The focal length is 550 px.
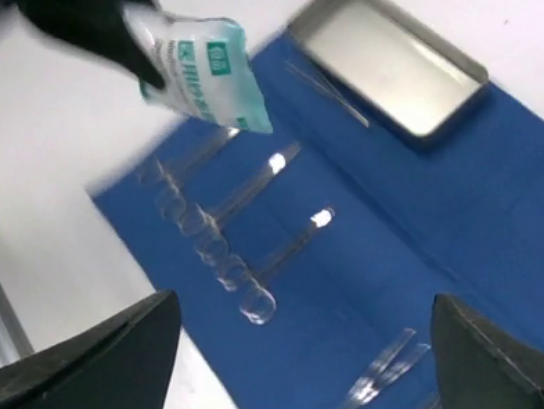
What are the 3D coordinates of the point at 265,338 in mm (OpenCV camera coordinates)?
(-6, 116, 464)

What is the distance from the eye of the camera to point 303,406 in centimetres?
43.1

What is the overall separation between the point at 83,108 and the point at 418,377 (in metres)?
0.47

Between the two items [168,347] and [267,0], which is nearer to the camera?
[168,347]

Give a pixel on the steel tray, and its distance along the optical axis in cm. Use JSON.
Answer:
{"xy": [391, 56], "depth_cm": 53.2}

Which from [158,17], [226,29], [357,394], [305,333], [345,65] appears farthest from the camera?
[345,65]

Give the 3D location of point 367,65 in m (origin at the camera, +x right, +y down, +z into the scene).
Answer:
(0.095, -0.136, 0.537)

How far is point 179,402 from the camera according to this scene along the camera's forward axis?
47.1cm

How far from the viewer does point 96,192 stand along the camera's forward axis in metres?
0.59

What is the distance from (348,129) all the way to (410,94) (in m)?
0.07

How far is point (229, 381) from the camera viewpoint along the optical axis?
460 mm

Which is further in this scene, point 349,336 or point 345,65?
point 345,65

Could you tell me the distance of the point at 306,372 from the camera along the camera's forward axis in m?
0.44

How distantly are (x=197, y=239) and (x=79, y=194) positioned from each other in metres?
0.16

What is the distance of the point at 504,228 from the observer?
0.43 metres

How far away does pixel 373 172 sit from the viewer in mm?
490

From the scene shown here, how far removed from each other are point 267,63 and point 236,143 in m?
0.10

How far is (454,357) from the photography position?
116 mm
